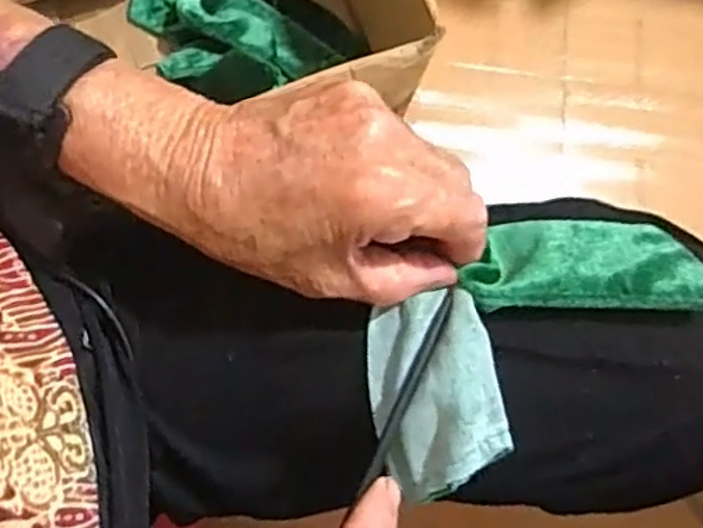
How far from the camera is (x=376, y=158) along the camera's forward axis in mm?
266

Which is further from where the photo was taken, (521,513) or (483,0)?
(483,0)

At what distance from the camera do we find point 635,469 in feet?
1.162

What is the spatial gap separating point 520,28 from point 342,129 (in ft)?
2.265

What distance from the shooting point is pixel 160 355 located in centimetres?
33.4

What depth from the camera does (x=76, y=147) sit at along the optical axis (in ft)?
0.915

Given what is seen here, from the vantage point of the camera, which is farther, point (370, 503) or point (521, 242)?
point (521, 242)

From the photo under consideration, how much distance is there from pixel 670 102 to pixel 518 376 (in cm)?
68.6

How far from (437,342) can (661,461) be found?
0.111 meters

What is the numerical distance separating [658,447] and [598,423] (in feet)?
0.091

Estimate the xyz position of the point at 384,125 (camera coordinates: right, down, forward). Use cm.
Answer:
(1.1, -4.9, 27.4)

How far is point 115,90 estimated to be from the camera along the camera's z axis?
28.1 cm

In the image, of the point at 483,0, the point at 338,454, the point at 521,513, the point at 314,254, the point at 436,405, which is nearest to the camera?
the point at 314,254

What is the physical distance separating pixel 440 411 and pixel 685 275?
0.110 m

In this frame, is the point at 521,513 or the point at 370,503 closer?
the point at 370,503

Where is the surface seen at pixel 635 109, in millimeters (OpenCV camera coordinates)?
(321, -177, 918)

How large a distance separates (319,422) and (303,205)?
121 millimetres

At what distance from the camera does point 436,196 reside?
277mm

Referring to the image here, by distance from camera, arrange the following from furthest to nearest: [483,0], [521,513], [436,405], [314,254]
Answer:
[483,0] → [521,513] → [436,405] → [314,254]

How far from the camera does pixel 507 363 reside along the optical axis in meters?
0.333

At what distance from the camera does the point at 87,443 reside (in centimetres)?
29.1

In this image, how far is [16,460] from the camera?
0.263m

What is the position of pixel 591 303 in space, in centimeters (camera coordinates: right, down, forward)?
(9.4, 1.5, 32.2)
